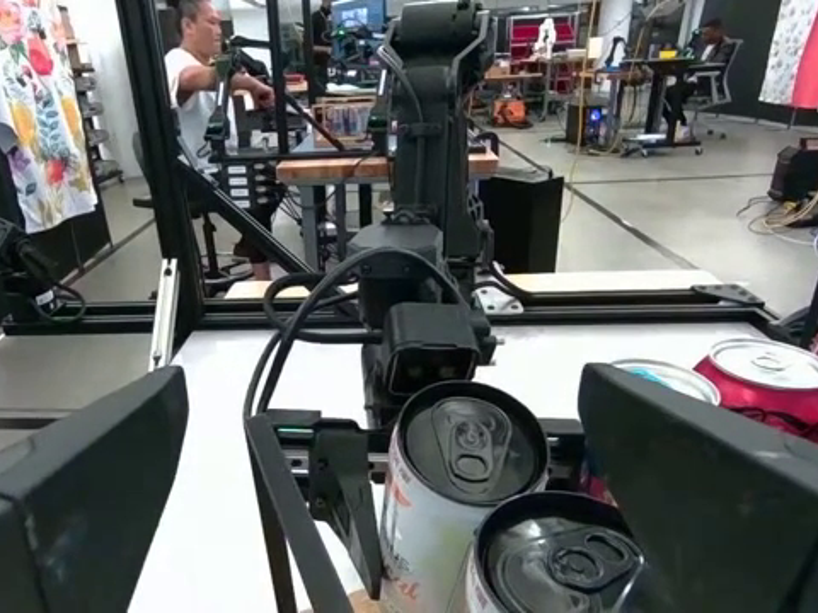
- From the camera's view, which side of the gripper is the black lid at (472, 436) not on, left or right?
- Left.
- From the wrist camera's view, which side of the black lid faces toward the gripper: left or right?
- Left.
